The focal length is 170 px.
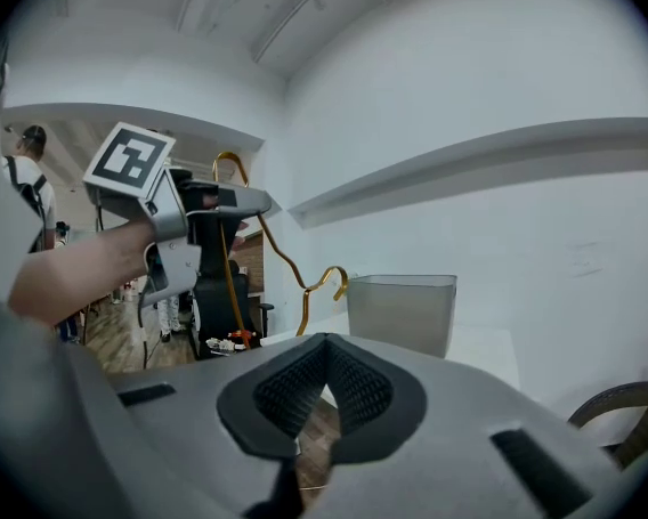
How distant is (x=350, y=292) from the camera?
57.3 centimetres

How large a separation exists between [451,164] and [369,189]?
1.487ft

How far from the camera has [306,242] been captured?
1.368 m

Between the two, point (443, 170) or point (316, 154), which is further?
point (316, 154)

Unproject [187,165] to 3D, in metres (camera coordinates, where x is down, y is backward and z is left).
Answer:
(-1.821, -2.623, 2.722)

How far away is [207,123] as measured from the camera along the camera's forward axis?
0.967m

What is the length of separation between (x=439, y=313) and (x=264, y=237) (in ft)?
4.864

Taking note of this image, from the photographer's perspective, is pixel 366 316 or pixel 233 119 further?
pixel 233 119

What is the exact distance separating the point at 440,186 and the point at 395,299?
0.584 m

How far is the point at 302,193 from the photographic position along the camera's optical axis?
3.720ft

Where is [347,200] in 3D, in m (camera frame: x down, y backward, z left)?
(-0.378, -1.052, -0.149)

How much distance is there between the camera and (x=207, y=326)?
1.210 metres

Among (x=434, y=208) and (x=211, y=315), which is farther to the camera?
(x=211, y=315)

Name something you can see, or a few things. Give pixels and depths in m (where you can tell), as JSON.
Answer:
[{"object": "container", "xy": [404, 309], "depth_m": 0.451}, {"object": "hanger", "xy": [290, 265]}]

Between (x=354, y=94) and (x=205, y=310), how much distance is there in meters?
1.897

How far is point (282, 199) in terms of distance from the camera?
1.269 meters

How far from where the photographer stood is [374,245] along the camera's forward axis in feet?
3.044

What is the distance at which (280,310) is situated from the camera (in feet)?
4.331
